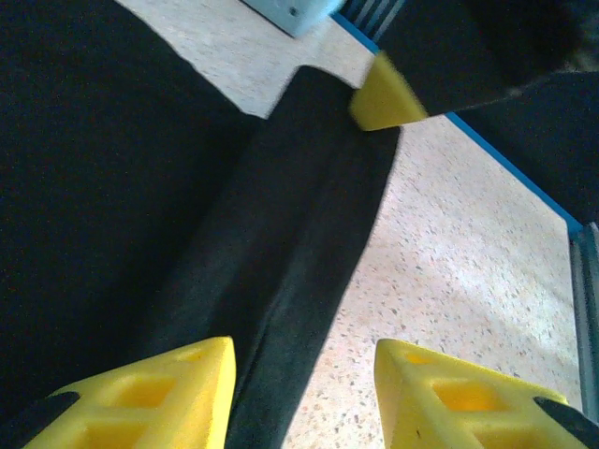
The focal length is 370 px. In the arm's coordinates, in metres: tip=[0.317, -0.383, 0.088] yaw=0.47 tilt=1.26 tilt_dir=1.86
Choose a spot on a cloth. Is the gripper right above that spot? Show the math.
Cloth: pixel (113, 187)
Spot straight below the gripper: (218, 421)
Gap right in the picture ≈ -0.070 m
Gap up in the picture ≈ 0.094 m
Picture right, in the arm's axes = (cos(yaw), sin(yaw)) = (cos(0.47), sin(0.47)) = (0.892, 0.453)
Picture up, in the arm's axes = (-sin(yaw), cos(yaw)) = (-0.453, 0.892)
Move = gap right * picture right + gap up * picture up = -0.070 * (0.892, 0.453) + 0.094 * (-0.453, 0.892) = (-0.105, 0.052) m
New position = tip + move = (0.317, -0.383) + (-0.105, 0.052) = (0.212, -0.331) m
Length of the move = sqrt((-0.105)^2 + 0.052^2) = 0.117 m
Lined up (within 0.02 m)? 0.117 >= 0.02, so no
